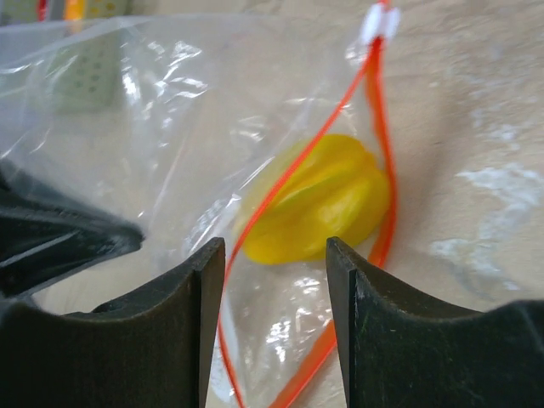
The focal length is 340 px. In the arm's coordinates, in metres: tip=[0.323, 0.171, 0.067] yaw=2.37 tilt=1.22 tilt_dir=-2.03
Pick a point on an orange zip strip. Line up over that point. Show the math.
Orange zip strip: at (325, 344)
Going straight down, the gripper lands at: (305, 247)
Offset right in the image ≈ -0.011 m (measured parallel to the ground, though from here the point appears right of the landing spot)
Offset up in the image ≈ -0.051 m
Image right, in the arm's axes = (cos(yaw), sin(yaw)) = (cos(2.37), sin(2.37)) = (-0.717, 0.697)
Image up, in the arm's axes = (-sin(yaw), cos(yaw)) = (-0.697, -0.717)
Move = offset right * image right + offset up * image up = -0.011 * (-0.717, 0.697) + (-0.051) * (-0.697, -0.717) = (0.043, 0.029) m
New position = tip + move = (0.323, 0.171) + (0.043, 0.029) = (0.366, 0.200) m
Distance to move = sqrt(0.043^2 + 0.029^2) = 0.052 m
Lined up already (within 0.02 m)? 0.052 >= 0.02, so no
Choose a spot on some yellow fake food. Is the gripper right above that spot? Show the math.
Yellow fake food: at (337, 195)
Going straight down, the gripper lands at: (305, 247)
Offset right in the image ≈ 0.021 m
Offset up in the image ≈ 0.023 m
Image right, in the arm's axes = (cos(yaw), sin(yaw)) = (cos(2.37), sin(2.37)) = (-0.717, 0.697)
Image up, in the arm's axes = (-sin(yaw), cos(yaw)) = (-0.697, -0.717)
Move = offset right * image right + offset up * image up = 0.021 * (-0.717, 0.697) + 0.023 * (-0.697, -0.717) = (-0.031, -0.002) m
New position = tip + move = (0.323, 0.171) + (-0.031, -0.002) = (0.292, 0.169) m
Distance to move = sqrt((-0.031)^2 + (-0.002)^2) = 0.031 m
Lined up (within 0.02 m)? 0.031 >= 0.02, so no
